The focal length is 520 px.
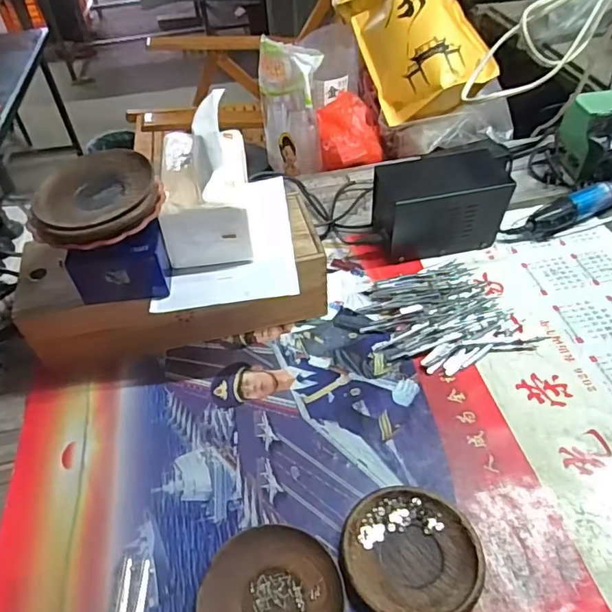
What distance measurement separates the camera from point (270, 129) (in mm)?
972

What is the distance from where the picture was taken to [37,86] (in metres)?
1.772

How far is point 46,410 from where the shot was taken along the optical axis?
0.574 m

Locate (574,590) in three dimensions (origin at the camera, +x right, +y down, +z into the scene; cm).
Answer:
(21.8, 23.1, 41.9)

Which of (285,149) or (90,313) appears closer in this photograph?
(90,313)

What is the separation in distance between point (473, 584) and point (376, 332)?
0.288 metres

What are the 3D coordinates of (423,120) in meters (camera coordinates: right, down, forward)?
(0.204, -0.320, 0.906)

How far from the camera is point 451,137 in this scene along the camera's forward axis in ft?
2.868

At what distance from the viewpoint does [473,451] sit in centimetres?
51.0

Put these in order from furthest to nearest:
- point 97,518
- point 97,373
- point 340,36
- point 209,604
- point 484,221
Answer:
1. point 340,36
2. point 484,221
3. point 97,373
4. point 97,518
5. point 209,604

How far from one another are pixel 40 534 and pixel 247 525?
19.2cm

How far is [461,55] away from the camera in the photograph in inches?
33.09

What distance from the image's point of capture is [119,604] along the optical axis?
42.8 cm

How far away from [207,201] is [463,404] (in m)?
0.340

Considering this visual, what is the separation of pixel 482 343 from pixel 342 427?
0.629ft

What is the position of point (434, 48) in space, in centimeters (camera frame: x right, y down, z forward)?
(20.6, -41.1, 83.7)

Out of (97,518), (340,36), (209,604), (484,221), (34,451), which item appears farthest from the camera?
(340,36)

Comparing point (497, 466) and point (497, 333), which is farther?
point (497, 333)

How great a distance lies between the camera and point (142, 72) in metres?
2.563

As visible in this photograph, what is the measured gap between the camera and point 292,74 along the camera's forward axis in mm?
833

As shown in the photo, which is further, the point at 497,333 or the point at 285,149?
the point at 285,149

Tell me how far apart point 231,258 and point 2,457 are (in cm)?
31.6

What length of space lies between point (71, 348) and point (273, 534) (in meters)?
0.298
